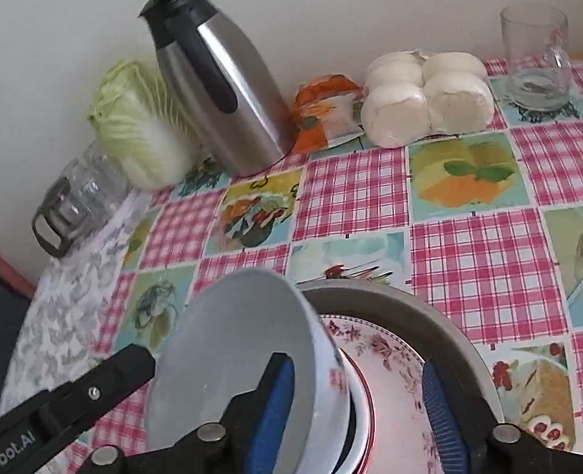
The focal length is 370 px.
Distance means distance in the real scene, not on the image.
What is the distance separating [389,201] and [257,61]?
0.251 m

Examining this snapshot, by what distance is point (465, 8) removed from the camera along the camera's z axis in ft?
1.398

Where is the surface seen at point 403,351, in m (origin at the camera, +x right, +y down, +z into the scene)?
(0.068, 0.070, 0.211)

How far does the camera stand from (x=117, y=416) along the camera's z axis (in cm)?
35.4

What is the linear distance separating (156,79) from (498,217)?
1.589ft

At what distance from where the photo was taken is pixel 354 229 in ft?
1.185

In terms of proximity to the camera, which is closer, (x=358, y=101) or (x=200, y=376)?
(x=200, y=376)

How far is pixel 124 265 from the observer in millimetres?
521

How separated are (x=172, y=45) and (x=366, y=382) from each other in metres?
0.406

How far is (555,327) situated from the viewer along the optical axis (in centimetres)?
21.5

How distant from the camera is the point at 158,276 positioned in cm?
46.2

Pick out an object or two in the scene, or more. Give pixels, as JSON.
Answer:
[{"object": "glass mug", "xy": [534, 52]}]

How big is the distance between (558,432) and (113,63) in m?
0.812

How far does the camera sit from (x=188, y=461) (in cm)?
6.7

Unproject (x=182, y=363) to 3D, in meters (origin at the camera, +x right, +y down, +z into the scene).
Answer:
(-0.057, 0.062, 0.173)

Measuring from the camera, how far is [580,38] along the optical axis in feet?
1.264

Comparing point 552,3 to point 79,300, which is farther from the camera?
point 79,300

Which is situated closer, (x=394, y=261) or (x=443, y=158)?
(x=394, y=261)
